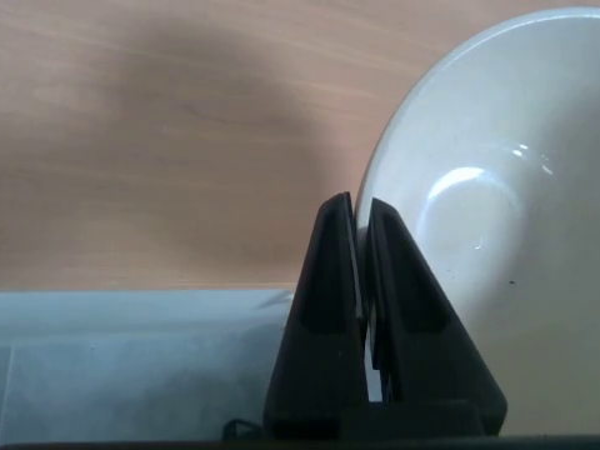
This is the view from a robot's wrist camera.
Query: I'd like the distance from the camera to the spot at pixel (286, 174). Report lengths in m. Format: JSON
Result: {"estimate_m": 0.272}
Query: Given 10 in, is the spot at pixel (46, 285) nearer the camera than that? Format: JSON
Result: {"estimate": true}
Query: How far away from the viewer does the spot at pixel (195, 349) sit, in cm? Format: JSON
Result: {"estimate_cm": 93.7}
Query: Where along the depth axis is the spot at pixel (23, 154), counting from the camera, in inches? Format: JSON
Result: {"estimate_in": 8.8}
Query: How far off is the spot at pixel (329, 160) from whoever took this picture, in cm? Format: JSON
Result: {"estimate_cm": 28.6}
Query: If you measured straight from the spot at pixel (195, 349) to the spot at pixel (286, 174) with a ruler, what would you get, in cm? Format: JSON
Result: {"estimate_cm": 77.1}
